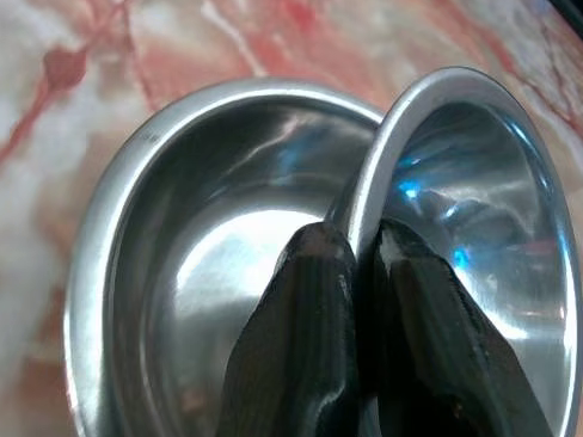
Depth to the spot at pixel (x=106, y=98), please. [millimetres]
~182 millimetres
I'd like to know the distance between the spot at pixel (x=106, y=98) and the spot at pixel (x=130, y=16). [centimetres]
~5.0 centimetres
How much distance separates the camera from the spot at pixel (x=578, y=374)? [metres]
~0.152 metres
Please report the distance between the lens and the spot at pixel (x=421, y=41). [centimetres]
~35.9 centimetres
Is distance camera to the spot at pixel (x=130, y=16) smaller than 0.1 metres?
nope
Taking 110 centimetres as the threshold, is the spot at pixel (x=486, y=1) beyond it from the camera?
nope
